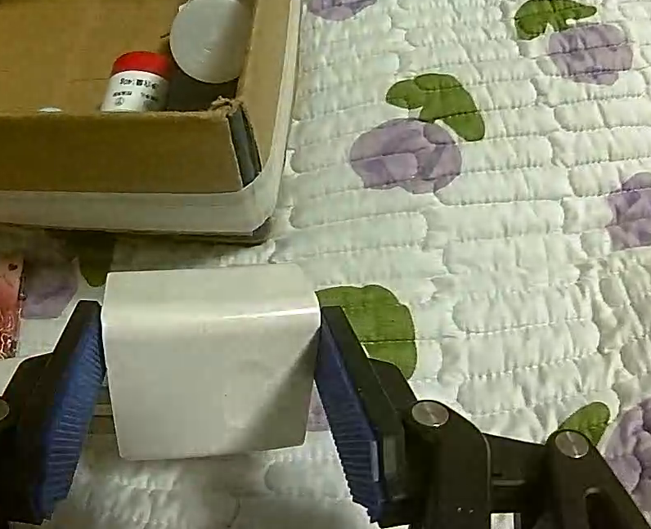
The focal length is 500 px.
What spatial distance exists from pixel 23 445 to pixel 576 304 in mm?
183

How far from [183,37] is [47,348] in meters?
0.14

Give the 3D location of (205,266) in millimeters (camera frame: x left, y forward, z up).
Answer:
(50, 208, -1)

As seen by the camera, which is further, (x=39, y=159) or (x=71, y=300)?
(x=71, y=300)

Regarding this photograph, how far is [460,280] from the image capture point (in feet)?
0.62

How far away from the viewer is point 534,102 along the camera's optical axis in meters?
0.21

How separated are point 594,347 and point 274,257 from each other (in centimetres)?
13.4

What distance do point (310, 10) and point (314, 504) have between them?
241mm

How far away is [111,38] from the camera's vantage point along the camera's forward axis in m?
0.25

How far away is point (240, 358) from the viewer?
0.11m

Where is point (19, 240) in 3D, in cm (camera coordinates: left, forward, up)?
(14.6, 21.2, 0.8)

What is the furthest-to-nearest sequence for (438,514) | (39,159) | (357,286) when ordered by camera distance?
(357,286) > (39,159) > (438,514)

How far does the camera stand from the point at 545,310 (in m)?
0.18

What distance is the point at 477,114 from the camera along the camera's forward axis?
0.702 feet

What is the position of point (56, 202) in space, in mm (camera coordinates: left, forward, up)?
(99, 166, 21)

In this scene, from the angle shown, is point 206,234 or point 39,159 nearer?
point 39,159

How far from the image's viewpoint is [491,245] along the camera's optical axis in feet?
0.64

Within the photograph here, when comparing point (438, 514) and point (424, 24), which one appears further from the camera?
point (424, 24)

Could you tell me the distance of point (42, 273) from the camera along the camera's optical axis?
205 mm

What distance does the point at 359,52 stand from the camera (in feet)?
0.78

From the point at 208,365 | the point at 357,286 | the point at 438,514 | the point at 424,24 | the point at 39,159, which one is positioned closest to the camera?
the point at 438,514

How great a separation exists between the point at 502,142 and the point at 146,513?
19.8 centimetres

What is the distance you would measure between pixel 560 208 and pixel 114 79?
0.663ft
